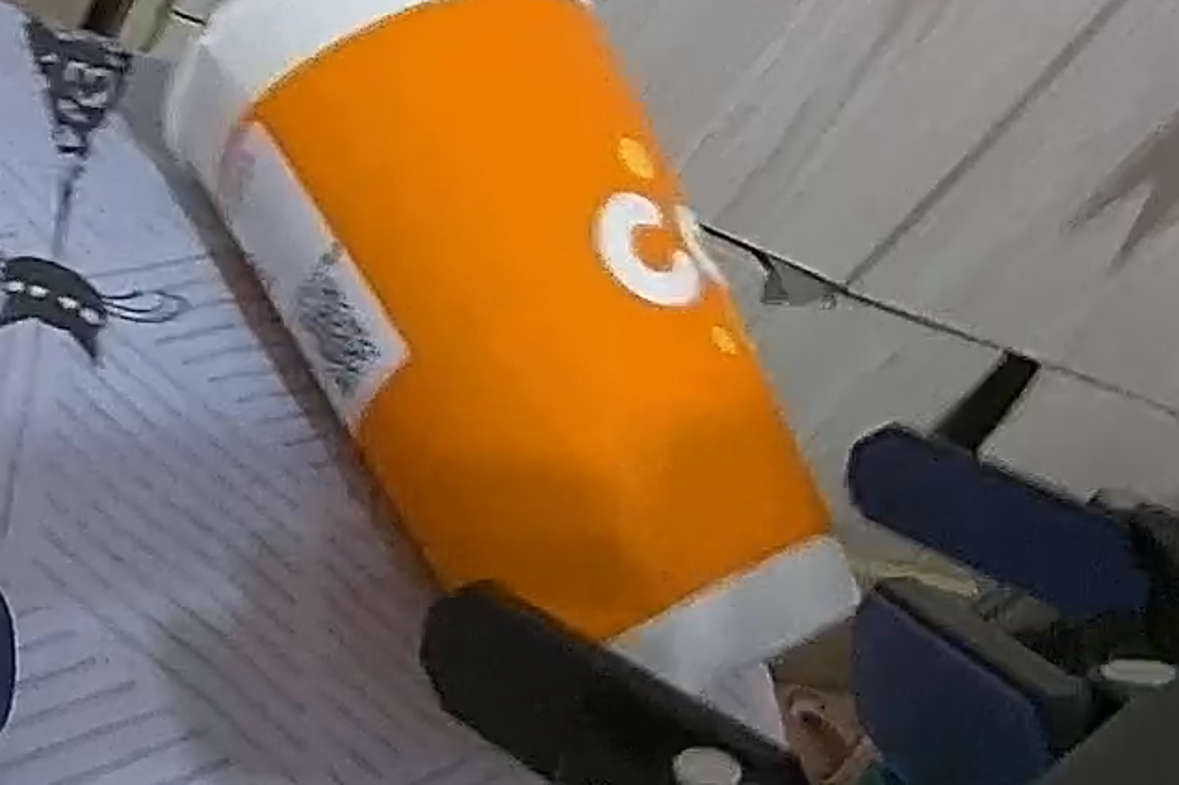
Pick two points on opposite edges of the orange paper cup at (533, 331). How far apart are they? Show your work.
Actual span ~ 6.8 cm
Edge pixels: (337, 420), (708, 254)
Apparent span = sqrt((708 - 337)**2 + (420 - 254)**2) = 406 px
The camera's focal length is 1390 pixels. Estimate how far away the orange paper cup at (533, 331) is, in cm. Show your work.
Distance = focal length * actual span / apparent span = 1390 * 6.8 / 406 = 23.3 cm
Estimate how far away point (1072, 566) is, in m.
0.196
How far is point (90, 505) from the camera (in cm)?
21.3
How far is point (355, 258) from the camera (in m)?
0.224
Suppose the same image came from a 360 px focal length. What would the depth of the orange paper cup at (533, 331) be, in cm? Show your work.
Distance = focal length * actual span / apparent span = 360 * 6.8 / 406 = 6.0 cm
